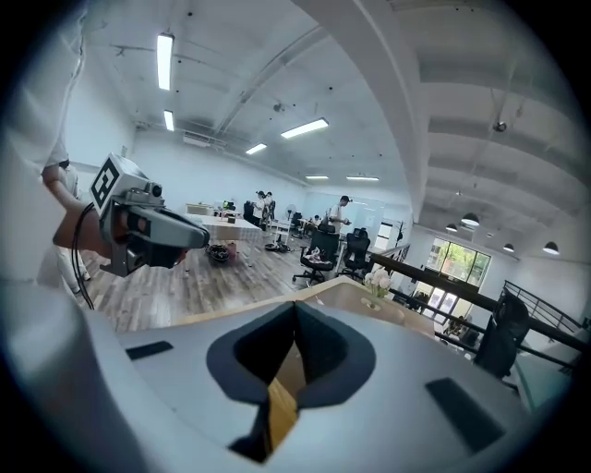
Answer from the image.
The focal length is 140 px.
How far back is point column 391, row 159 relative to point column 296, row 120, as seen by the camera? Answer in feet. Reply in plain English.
Roughly 2.0 ft.
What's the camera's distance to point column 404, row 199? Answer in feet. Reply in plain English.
Point column 404, row 199 sits about 14.4 ft away.
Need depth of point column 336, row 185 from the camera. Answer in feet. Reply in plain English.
I'd estimate 18.9 ft.
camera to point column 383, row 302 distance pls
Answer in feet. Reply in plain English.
The depth is 1.4 ft.
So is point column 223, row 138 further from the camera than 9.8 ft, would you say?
yes
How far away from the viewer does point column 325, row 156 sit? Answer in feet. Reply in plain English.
Depth: 16.1 ft.
